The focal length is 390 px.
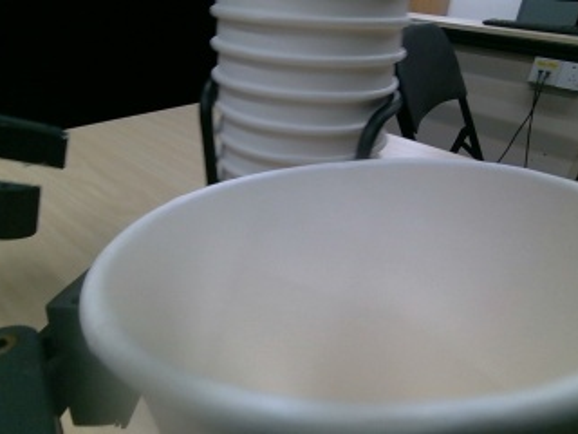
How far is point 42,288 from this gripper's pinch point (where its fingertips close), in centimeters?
21.7

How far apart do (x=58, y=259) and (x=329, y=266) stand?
23.8 centimetres

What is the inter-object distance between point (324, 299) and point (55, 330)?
0.194ft

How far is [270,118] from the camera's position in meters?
0.16

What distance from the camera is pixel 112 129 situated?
490 mm

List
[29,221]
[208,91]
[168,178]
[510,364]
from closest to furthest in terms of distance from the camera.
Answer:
1. [510,364]
2. [29,221]
3. [208,91]
4. [168,178]

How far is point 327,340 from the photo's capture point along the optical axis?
101mm

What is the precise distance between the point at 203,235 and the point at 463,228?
62mm

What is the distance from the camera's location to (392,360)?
10.0 centimetres

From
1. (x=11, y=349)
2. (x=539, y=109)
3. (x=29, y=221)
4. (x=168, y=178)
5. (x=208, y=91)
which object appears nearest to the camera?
(x=11, y=349)

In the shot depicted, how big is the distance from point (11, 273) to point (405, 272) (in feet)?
0.85

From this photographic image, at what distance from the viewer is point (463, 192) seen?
0.09 metres

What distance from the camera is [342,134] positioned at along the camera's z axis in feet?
0.54

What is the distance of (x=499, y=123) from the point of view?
4.673 feet

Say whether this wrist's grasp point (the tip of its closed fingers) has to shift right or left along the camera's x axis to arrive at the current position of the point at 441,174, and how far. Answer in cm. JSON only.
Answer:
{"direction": "right", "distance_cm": 2.3}

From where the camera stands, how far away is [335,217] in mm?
100

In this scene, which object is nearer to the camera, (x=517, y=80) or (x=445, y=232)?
(x=445, y=232)

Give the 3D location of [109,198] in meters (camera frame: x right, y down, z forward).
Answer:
(-0.155, -0.016, 0.347)

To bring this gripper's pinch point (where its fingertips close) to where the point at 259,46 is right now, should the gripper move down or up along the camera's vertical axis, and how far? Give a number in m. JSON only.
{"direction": "up", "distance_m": 0.073}

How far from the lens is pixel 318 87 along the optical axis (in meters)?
0.15

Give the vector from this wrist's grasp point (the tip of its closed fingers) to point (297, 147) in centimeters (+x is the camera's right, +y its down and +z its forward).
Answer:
(-1.1, -3.6, 5.4)

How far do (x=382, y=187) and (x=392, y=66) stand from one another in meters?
0.09

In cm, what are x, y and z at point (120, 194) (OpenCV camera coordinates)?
(-14.8, -2.0, 35.2)

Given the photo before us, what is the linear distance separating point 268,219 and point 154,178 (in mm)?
311

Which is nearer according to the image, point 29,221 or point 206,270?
point 206,270

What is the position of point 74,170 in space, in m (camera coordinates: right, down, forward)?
(-0.206, -0.045, 0.387)

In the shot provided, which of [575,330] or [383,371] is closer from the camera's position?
[575,330]
